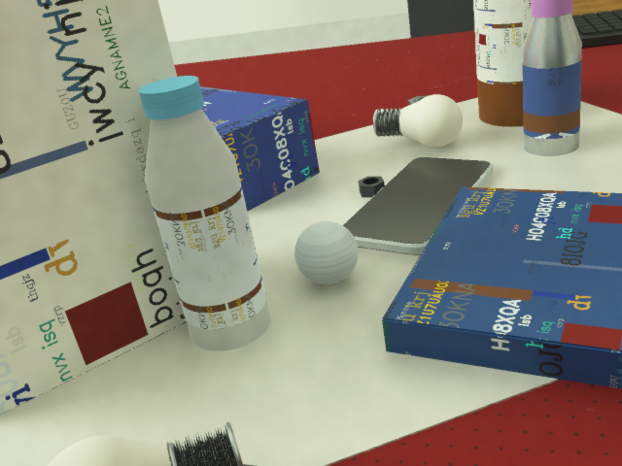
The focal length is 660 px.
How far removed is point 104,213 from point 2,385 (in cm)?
10.5

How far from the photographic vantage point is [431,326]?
1.085 ft

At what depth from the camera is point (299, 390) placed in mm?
334

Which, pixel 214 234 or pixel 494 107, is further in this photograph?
pixel 494 107

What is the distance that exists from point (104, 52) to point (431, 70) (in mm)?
581

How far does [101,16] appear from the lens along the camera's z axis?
0.326 m

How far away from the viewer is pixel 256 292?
0.372 metres

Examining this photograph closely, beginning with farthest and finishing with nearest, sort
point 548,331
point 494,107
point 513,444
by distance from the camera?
point 494,107
point 548,331
point 513,444

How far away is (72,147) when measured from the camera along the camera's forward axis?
1.101 feet

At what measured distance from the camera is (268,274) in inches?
17.46

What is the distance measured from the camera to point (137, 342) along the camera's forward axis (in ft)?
1.280

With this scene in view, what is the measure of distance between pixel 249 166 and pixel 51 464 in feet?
1.038

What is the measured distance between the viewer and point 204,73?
40.86 inches

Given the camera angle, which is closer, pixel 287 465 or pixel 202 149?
pixel 287 465

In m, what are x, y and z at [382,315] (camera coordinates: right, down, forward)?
(0.041, 0.047, 0.381)

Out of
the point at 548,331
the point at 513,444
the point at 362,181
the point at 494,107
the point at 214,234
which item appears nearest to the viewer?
the point at 513,444

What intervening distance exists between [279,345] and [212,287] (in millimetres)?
51

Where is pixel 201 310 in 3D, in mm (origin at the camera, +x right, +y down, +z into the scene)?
(-60, 42, 363)

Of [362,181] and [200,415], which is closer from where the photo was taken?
[200,415]

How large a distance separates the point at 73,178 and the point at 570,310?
25.7 cm

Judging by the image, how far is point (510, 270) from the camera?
363 mm

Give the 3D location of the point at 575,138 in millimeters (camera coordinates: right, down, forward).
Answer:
(215, -77, 539)

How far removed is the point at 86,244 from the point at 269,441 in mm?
144
